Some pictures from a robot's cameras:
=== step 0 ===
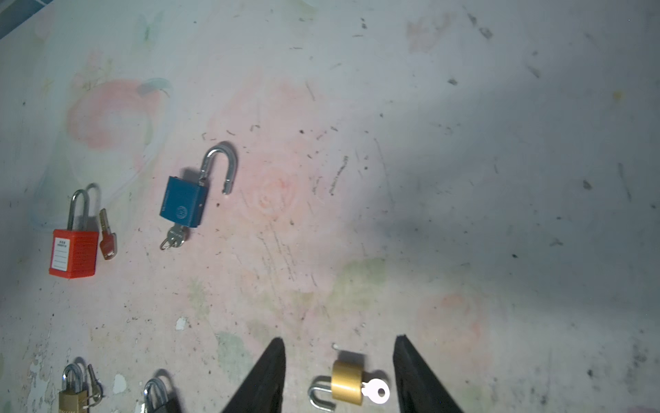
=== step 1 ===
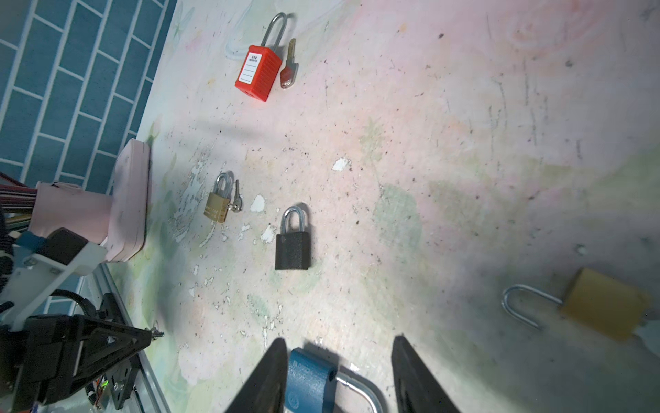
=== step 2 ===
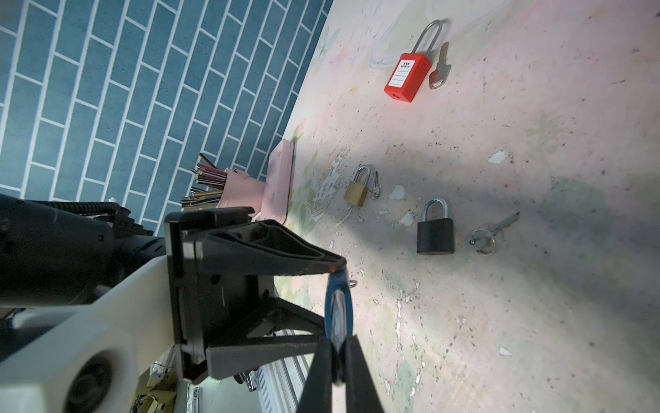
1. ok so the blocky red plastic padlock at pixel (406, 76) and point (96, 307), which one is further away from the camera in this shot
The blocky red plastic padlock at pixel (406, 76).
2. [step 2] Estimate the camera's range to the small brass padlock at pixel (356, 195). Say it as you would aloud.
Thirty-one centimetres.
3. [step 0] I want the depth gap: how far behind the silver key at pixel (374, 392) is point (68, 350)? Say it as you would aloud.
Eleven centimetres.
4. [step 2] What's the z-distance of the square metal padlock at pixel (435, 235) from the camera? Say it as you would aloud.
Twenty-one centimetres.
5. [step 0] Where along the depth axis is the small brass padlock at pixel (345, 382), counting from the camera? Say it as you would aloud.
Fifteen centimetres.
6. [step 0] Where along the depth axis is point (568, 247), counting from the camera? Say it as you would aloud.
Twelve centimetres.
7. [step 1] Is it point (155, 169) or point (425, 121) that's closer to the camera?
Point (425, 121).
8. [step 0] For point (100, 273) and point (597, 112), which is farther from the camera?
Point (100, 273).
